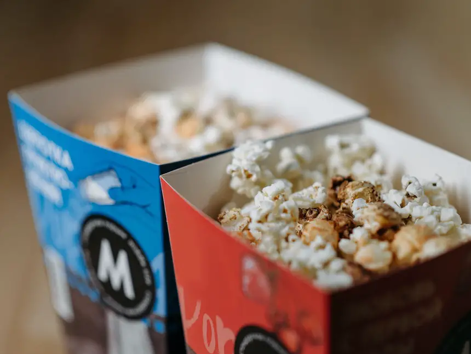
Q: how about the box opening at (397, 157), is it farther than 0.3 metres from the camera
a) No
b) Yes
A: b
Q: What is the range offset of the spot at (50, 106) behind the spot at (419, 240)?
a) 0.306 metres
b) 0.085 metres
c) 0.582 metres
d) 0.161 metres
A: d
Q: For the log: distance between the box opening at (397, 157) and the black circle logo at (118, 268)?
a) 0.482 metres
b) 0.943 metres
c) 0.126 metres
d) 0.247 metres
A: c
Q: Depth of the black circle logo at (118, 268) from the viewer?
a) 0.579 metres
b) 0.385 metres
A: b
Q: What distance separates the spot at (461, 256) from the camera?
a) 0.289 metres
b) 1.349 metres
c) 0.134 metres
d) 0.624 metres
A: a
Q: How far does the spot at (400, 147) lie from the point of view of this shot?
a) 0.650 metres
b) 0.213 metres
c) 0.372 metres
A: c
